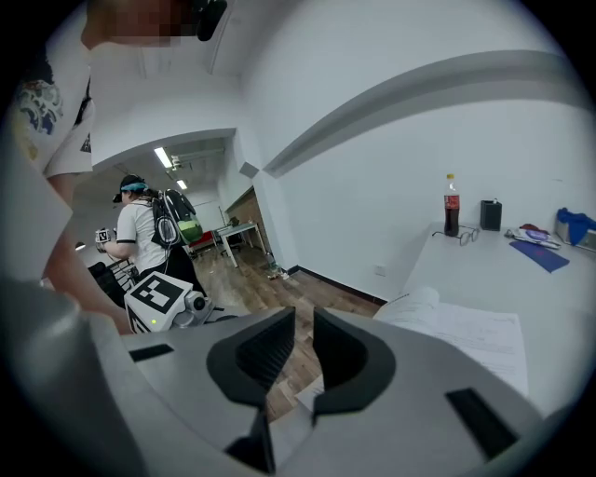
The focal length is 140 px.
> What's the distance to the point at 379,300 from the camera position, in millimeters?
That's 1063mm.
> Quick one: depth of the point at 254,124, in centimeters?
140.7cm or so.
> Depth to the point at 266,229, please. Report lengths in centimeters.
The point at 266,229 sits about 210.0cm away.
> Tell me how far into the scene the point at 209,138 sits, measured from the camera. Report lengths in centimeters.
Roughly 149.0cm from the viewpoint.
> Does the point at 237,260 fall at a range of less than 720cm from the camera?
Yes.
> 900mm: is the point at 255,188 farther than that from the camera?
Yes.
